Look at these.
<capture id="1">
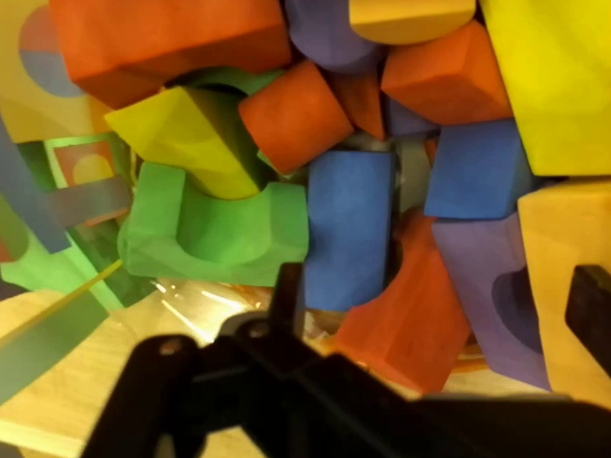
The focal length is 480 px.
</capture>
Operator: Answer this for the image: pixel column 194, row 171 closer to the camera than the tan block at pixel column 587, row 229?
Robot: No
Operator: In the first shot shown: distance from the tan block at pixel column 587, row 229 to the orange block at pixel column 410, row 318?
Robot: They're about 74 millimeters apart.
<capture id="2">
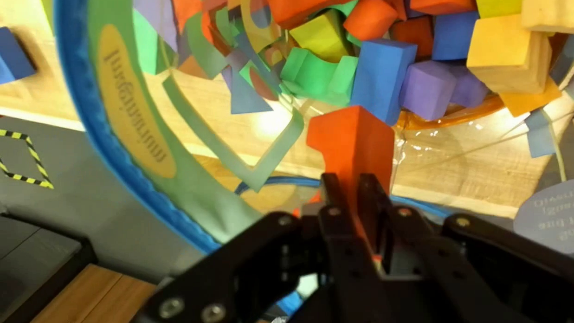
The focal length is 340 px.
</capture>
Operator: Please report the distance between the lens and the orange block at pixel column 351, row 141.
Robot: That's 173 millimeters.
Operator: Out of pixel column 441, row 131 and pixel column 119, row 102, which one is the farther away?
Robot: I'd go with pixel column 441, row 131.
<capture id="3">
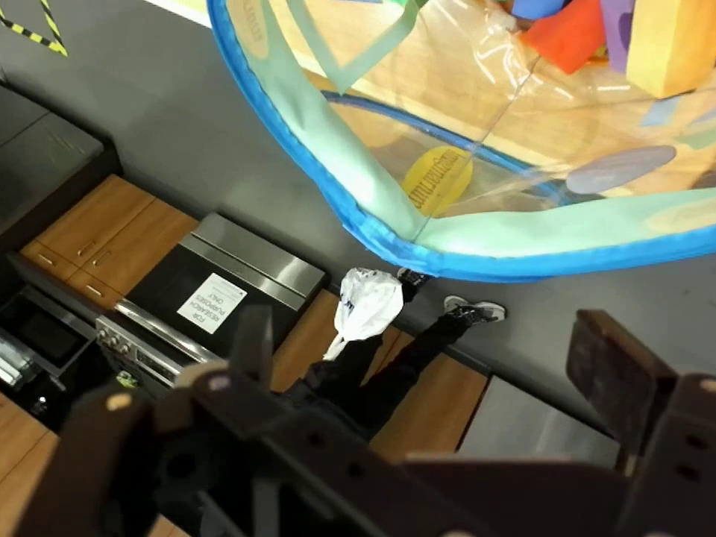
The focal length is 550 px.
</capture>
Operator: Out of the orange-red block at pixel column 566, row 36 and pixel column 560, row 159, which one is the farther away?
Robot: Farther: pixel column 560, row 159
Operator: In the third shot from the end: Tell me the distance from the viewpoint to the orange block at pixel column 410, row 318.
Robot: Somewhere near 189 millimeters.
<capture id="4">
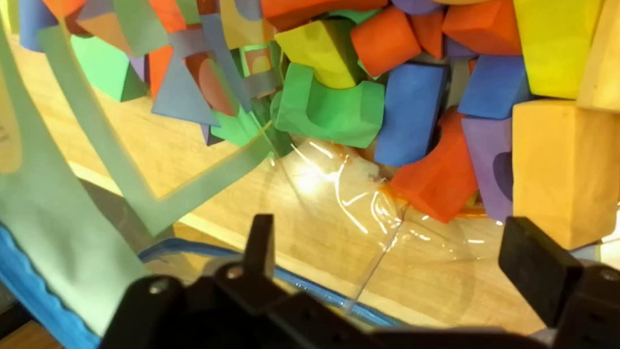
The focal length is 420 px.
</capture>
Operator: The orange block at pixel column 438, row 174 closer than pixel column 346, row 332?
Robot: No
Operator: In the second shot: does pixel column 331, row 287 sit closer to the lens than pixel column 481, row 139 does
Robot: Yes
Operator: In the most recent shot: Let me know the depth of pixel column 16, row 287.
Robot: Its depth is about 173 millimeters.
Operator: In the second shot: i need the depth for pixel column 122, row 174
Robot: Somewhere near 173 millimeters.
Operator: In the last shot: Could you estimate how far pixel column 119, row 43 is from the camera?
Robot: Around 211 millimeters.
